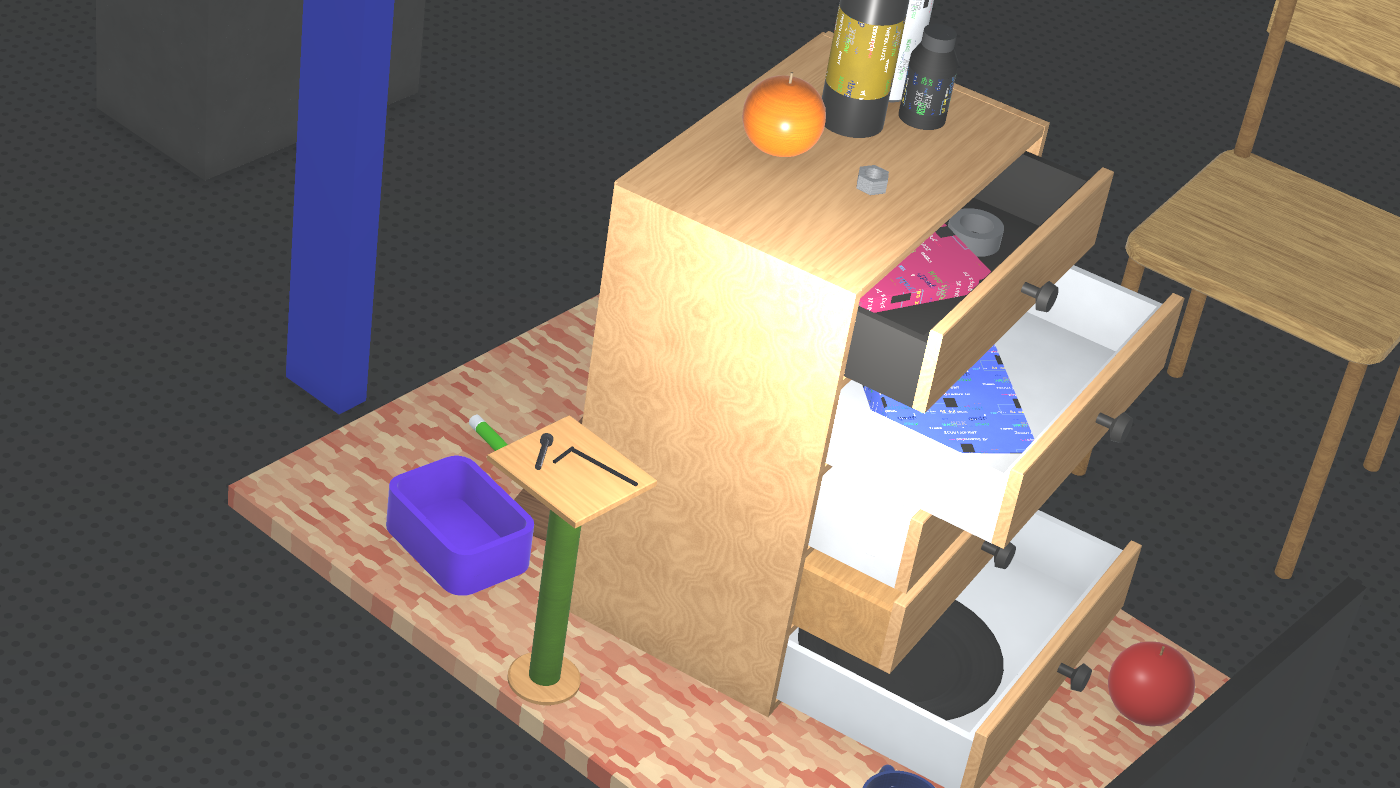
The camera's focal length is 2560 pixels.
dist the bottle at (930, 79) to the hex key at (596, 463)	46 cm
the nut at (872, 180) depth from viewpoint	222 cm
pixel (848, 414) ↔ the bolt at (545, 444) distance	27 cm
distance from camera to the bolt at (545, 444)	224 cm
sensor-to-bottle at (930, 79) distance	230 cm
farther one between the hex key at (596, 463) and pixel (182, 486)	pixel (182, 486)
